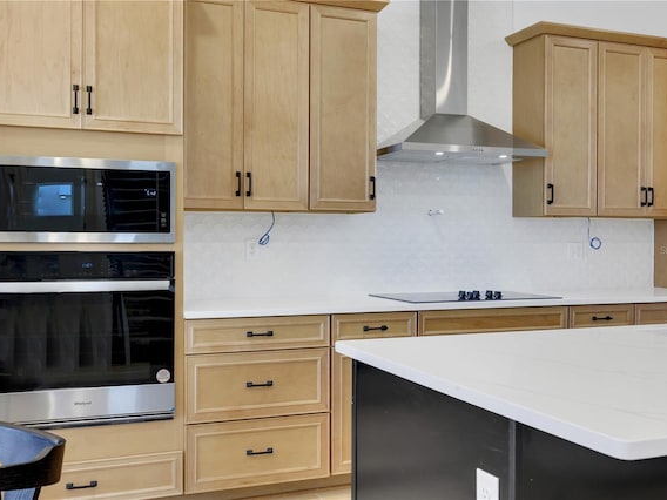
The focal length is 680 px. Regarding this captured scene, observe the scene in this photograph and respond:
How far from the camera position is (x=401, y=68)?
4169 millimetres

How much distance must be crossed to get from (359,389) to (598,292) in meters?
2.84

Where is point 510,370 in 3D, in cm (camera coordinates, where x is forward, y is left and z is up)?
(156, -41, -28)

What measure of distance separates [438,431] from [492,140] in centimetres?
263

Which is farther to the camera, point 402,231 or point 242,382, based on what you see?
point 402,231

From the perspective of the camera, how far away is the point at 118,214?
3006 mm

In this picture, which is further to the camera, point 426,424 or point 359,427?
point 359,427

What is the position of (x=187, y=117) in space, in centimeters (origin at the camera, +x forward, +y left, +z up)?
(335, 72, 65)

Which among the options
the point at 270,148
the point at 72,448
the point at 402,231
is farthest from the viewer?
the point at 402,231

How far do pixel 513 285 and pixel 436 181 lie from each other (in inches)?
34.7

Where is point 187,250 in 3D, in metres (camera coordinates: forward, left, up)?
(3.73, 0.81, 0.00)

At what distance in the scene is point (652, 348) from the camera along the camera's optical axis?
191cm

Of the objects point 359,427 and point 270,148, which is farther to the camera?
point 270,148

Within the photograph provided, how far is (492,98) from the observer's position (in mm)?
4406

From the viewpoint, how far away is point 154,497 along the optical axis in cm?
306

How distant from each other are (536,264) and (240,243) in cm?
202

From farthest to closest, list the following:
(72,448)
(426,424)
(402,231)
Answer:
1. (402,231)
2. (72,448)
3. (426,424)

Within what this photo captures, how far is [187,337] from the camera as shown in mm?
3104

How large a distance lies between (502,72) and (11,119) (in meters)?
2.98

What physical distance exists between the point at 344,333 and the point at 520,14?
2548mm

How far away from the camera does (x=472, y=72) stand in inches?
172

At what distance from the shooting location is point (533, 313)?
3746 mm

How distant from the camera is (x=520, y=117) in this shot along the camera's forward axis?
4.40 m
